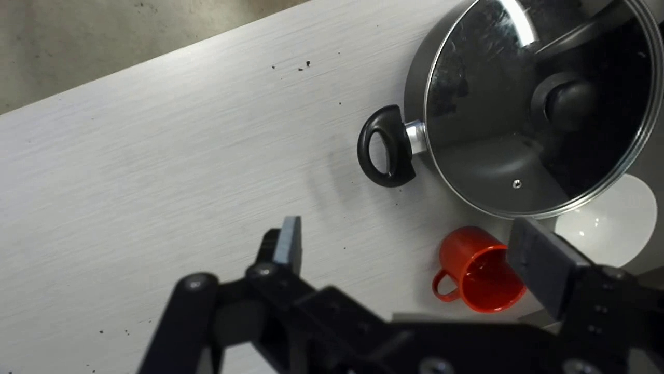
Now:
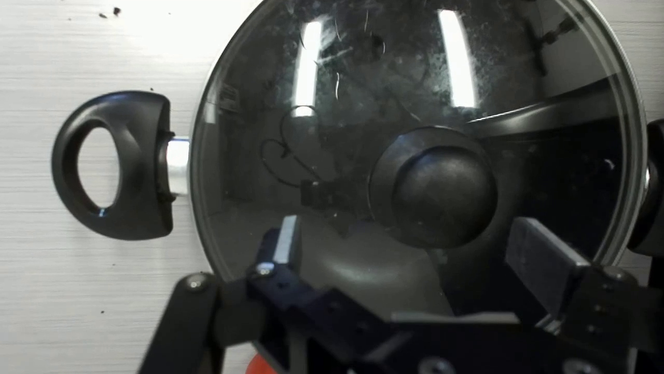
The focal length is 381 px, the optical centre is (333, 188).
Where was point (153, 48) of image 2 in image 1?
[334, 77]
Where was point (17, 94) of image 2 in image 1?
[261, 134]
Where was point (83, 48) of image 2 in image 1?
[292, 92]
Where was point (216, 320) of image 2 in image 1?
on the gripper
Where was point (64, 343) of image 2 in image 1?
[325, 275]
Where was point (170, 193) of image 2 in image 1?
[411, 155]
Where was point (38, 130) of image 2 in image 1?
[278, 152]
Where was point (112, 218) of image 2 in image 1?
[392, 177]
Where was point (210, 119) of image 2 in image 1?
[432, 108]
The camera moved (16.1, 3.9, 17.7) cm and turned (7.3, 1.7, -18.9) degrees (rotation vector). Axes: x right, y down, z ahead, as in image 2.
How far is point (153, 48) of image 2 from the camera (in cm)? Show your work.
Same point in image 1: (334, 77)
Lens distortion: small
With the camera's turn undone = (334, 77) rotated by (-7.3, -1.7, 18.9) degrees = (350, 132)
Parallax in x = 350 - 153 = 197 px
Pixels from centre = 350 - 333 = 17 px
Depth = (focal length * move right - pixels from centre * move ahead) / parallax = (381 * 16.1 - 17 * 17.7) / 197 = (6134.1 - 300.9) / 197 = 5833.2 / 197 = 29.6 cm
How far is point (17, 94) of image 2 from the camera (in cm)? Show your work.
Same point in image 1: (261, 134)
Lens distortion: small
With the camera's turn undone = (261, 134) rotated by (-7.3, -1.7, 18.9) degrees = (264, 160)
Parallax in x = 264 - 17 = 247 px
Pixels from centre = 264 - 333 = -69 px
Depth = (focal length * move right - pixels from centre * move ahead) / parallax = (381 * 16.1 - (-69) * 17.7) / 247 = (6134.1 - (-1221.3)) / 247 = 7355.4 / 247 = 29.8 cm
